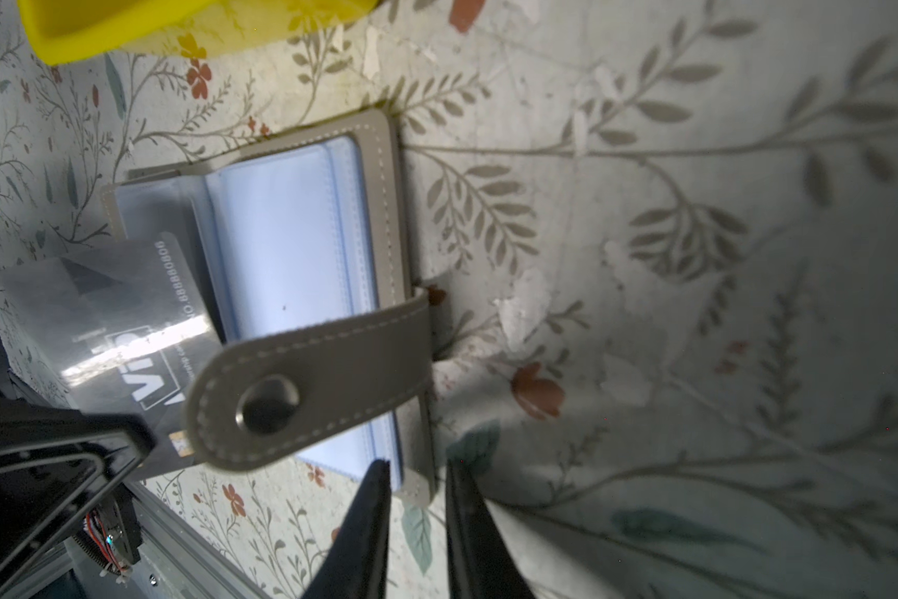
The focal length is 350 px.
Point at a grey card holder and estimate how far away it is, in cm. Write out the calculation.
Location: (229, 209)
Edges: (243, 147), (329, 468)
Size in pixels = √((329 − 243)² + (468 − 147)²) = 332 px
True size ≈ 10.4 cm
Distance from the camera = focal length × true size ÷ size in pixels = 350 × 10.4 ÷ 332 = 11.0 cm
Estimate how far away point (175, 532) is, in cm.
25.2
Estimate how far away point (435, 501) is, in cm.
10.6
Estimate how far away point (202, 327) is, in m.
0.125
